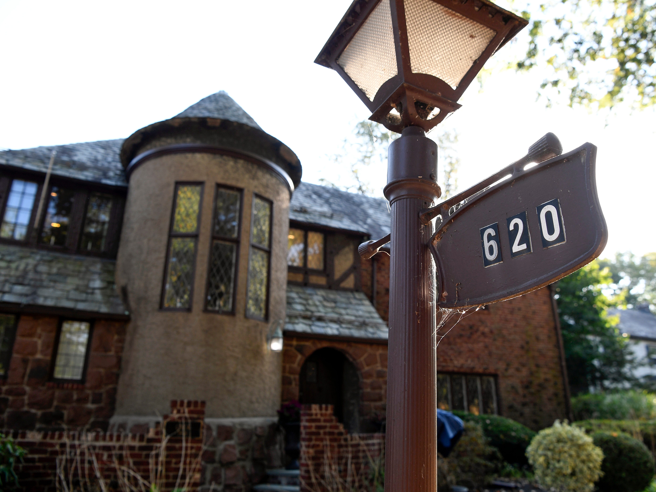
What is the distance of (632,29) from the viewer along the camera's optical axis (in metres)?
6.95

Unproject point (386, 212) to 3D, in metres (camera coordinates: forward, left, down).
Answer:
(14.86, -1.79, -1.01)

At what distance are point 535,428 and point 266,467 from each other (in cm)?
888

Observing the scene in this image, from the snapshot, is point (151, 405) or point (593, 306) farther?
point (593, 306)

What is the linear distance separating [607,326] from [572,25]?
53.6 feet

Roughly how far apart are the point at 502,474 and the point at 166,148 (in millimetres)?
9938

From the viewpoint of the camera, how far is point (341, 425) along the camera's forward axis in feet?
23.3

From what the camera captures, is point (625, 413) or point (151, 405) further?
point (625, 413)

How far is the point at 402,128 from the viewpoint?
7.18 ft

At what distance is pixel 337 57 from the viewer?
7.65 ft

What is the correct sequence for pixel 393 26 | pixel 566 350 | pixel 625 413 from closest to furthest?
pixel 393 26
pixel 625 413
pixel 566 350

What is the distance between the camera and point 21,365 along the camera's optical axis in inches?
307

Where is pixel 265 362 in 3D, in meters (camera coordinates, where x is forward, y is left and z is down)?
(8.59, 1.10, 2.05)

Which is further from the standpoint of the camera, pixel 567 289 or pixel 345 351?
pixel 567 289

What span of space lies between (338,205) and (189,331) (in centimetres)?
716

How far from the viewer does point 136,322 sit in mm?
8185

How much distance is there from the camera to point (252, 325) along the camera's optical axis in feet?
27.8

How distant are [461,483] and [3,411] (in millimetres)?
7665

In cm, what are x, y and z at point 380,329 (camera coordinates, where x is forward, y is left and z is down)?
(1077, -117, 184)

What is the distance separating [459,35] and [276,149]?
25.3 ft

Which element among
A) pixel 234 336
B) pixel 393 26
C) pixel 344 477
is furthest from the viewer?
pixel 234 336

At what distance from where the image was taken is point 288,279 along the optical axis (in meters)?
11.3

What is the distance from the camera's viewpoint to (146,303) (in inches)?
321
